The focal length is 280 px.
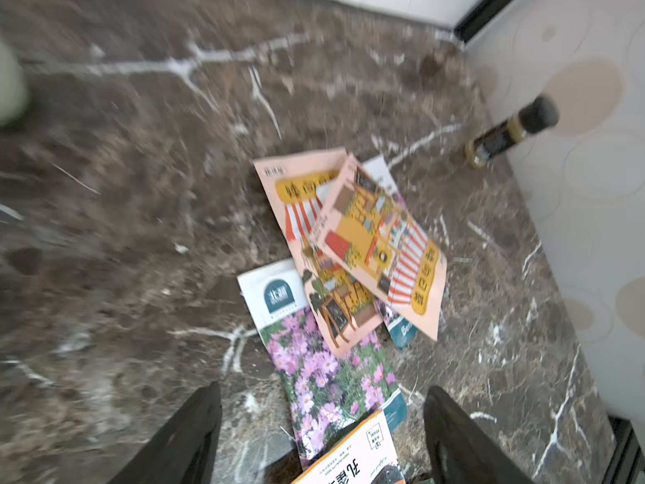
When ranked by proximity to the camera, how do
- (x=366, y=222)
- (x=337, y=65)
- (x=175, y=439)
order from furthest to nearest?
(x=337, y=65) > (x=366, y=222) > (x=175, y=439)

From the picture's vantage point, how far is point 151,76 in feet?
0.75

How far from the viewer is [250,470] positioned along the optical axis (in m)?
0.20

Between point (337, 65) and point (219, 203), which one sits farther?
point (337, 65)

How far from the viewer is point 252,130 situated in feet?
0.86

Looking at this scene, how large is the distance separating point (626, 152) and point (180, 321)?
2.083 ft

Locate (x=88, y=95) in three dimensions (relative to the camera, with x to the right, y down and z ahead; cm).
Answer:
(-17.2, -10.1, 20.2)

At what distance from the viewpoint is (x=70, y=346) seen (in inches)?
6.57

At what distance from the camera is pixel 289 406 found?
213 millimetres

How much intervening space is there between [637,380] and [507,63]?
564 mm

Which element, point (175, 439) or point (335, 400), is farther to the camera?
point (335, 400)

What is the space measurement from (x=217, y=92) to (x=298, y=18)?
0.15 m

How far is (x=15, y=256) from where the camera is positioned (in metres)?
0.16

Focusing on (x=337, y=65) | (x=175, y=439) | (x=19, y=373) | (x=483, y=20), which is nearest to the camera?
(x=175, y=439)

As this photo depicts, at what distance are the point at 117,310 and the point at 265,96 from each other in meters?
0.22

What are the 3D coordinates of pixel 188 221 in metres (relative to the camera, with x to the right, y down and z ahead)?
(-0.105, -0.015, 0.216)

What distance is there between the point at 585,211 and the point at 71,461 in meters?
0.70

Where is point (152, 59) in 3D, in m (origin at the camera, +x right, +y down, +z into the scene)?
(-0.142, -0.142, 0.231)

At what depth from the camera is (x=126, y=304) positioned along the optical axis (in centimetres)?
18.5

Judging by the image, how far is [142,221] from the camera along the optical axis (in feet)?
0.66

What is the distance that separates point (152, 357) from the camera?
18.6 centimetres

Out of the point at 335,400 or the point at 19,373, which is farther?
the point at 335,400

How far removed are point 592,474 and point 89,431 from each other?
0.62 meters
